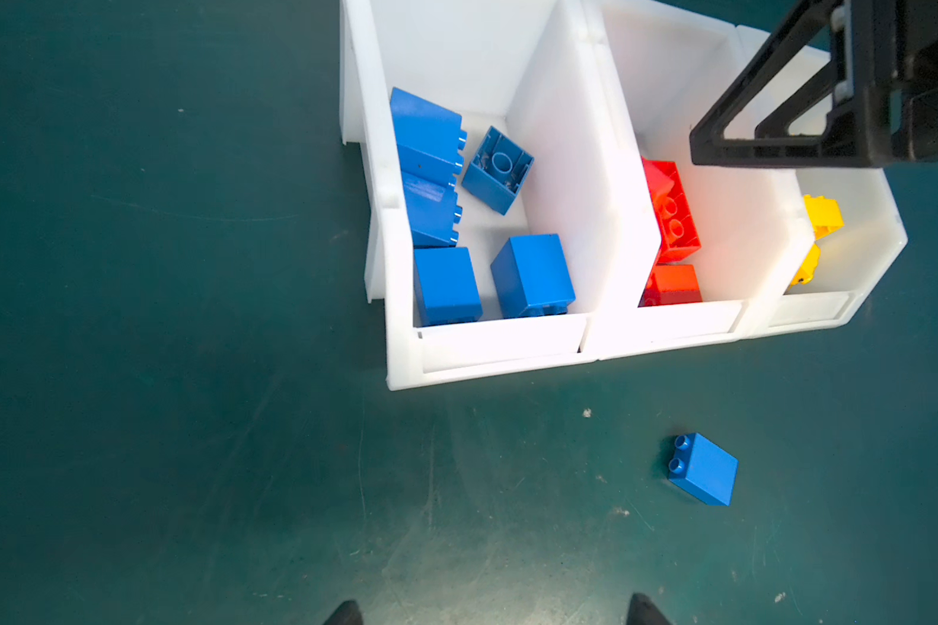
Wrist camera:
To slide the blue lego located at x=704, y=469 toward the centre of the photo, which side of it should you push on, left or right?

right

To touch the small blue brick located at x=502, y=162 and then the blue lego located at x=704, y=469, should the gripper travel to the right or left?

right

